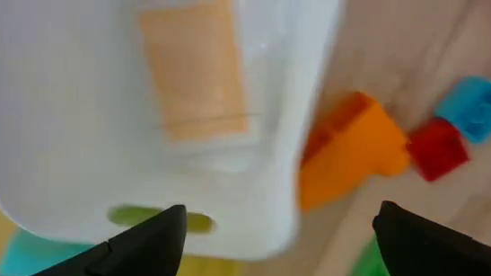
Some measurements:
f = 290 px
Q: How far are the tips of the gripper jaws from the orange block @ (351, 148) (cm)?
A: 9.7
Q: How far are the tips of the gripper jaws from the flat orange card @ (194, 72) (cm)?
A: 10.2
